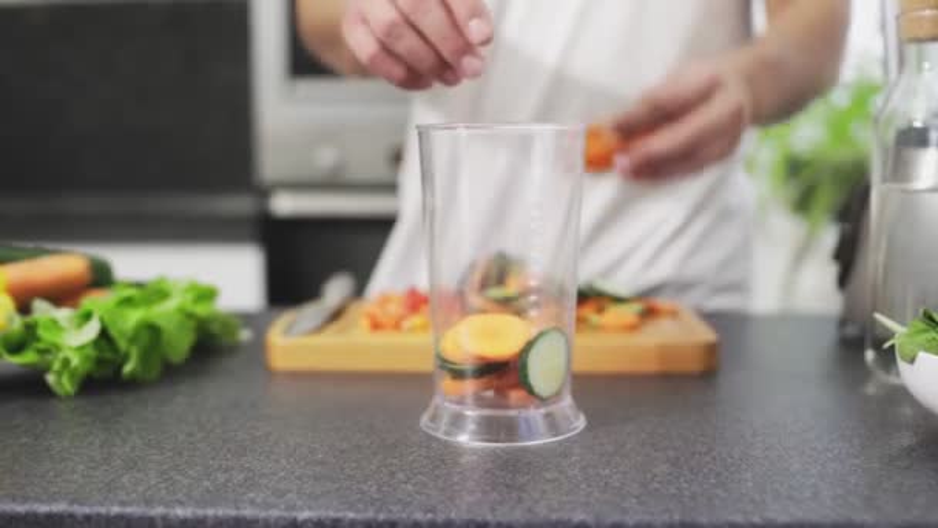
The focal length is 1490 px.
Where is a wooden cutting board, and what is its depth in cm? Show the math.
Position in the image: (418, 355)
Endpoints: (267, 349), (715, 346)
Size in the image = sqrt((715 - 267)**2 + (349 - 346)**2) = 448 px
Physical size ~ 32.6 cm
Depth = focal length * physical size / size in the image = 1490 * 32.6 / 448 = 108.4 cm
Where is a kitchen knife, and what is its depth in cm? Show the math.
Position in the image: (323, 304)
Endpoints: (289, 335), (354, 277)
Size in the image = sqrt((354 - 289)**2 + (335 - 277)**2) = 87 px
Physical size ~ 7.1 cm
Depth = focal length * physical size / size in the image = 1490 * 7.1 / 87 = 121.6 cm
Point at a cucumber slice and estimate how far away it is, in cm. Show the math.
Position in the image: (469, 369)
Endpoints: (440, 368), (506, 368)
Size in the image = 506 - 440 = 66 px
Physical size ~ 4.0 cm
Depth = focal length * physical size / size in the image = 1490 * 4.0 / 66 = 90.3 cm
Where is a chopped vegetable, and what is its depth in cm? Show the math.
Position in the image: (492, 335)
Endpoints: (455, 335), (529, 335)
Size in the image = 529 - 455 = 74 px
Physical size ~ 4.4 cm
Depth = focal length * physical size / size in the image = 1490 * 4.4 / 74 = 88.6 cm
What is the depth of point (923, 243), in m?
0.949
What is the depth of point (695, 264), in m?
1.471
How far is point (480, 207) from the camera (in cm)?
91.9
